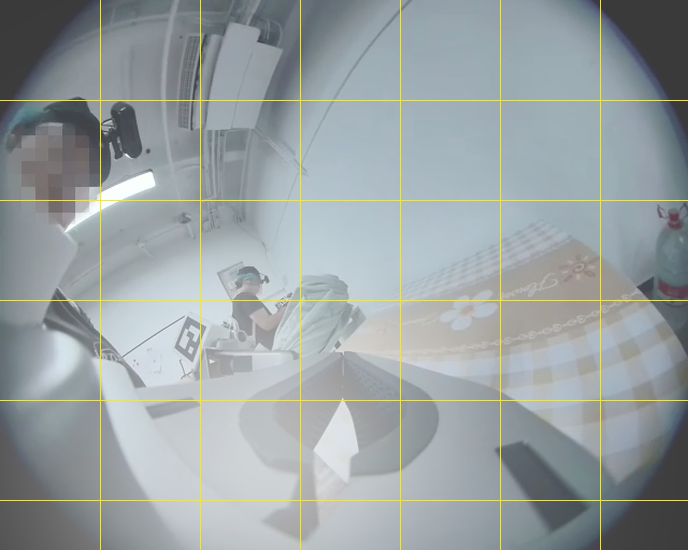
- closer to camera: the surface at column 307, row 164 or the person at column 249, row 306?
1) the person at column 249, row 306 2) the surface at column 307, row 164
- 1)
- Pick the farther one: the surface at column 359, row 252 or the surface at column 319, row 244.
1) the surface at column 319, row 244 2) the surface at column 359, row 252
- 1)
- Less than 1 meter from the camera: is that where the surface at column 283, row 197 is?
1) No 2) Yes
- 1)
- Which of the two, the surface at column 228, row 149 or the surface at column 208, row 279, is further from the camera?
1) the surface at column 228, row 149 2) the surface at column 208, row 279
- 2)
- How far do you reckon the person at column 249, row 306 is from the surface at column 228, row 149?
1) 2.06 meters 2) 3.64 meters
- 1)
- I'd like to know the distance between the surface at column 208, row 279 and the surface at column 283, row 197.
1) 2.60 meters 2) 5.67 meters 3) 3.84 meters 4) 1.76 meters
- 4)
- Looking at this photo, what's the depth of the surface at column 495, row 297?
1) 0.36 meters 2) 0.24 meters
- 1)
